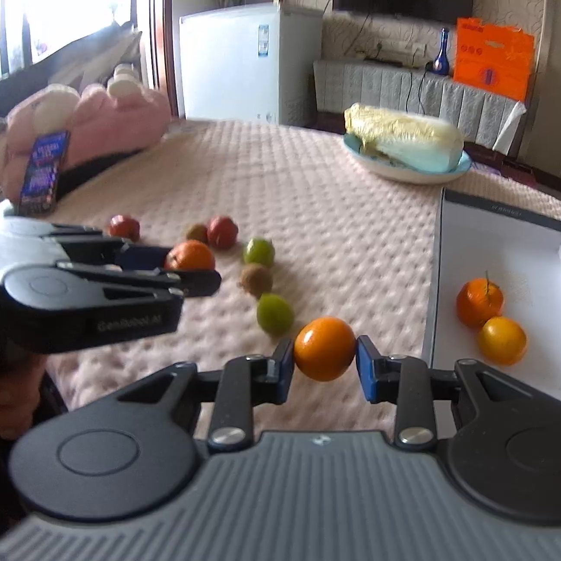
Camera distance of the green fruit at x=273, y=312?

roughly 21.9 centimetres

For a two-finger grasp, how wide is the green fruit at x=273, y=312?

roughly 2.7 centimetres

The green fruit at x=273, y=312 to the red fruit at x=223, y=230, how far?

roughly 11.5 centimetres

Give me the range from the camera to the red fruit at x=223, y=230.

roughly 29.1 centimetres

